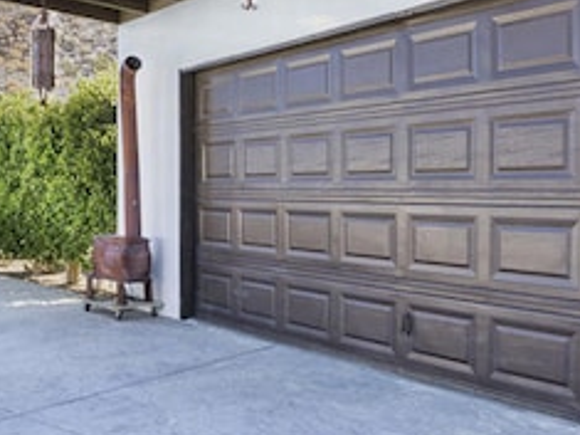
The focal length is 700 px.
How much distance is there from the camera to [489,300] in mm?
3981

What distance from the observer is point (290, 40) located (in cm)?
502

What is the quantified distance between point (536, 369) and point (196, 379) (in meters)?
1.98

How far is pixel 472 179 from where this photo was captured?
13.1 feet

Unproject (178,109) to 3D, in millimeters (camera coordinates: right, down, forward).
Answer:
(-989, -963, 6091)

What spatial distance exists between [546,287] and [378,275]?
119 centimetres

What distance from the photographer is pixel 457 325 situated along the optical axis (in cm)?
417

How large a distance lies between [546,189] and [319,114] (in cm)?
180

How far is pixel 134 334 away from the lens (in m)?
5.68

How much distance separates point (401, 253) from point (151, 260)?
9.14 feet

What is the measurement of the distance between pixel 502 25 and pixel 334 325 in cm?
232

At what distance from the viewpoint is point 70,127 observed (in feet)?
26.6

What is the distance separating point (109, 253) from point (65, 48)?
853 inches

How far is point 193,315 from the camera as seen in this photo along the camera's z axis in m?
6.30

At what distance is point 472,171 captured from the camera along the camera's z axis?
399cm

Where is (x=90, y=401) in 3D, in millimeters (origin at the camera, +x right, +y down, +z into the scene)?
(-1101, 985, 3970)

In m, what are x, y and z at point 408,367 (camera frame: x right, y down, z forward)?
(0.73, 0.90, 4.50)

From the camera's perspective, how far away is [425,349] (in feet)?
14.4
